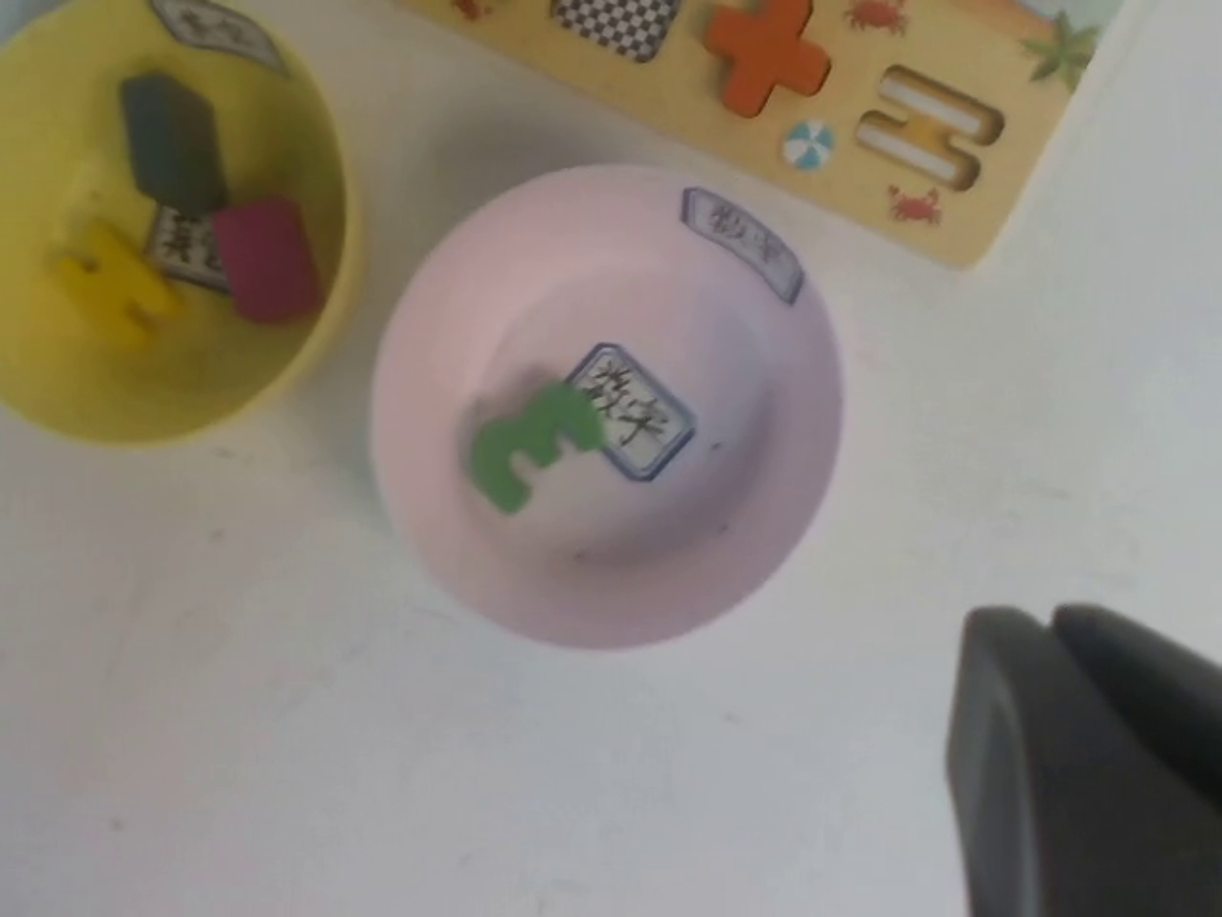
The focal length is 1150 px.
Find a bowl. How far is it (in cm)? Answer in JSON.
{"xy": [621, 285], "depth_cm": 32.6}
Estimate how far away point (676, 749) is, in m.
0.329
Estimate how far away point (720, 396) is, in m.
0.323
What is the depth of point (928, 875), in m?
0.321
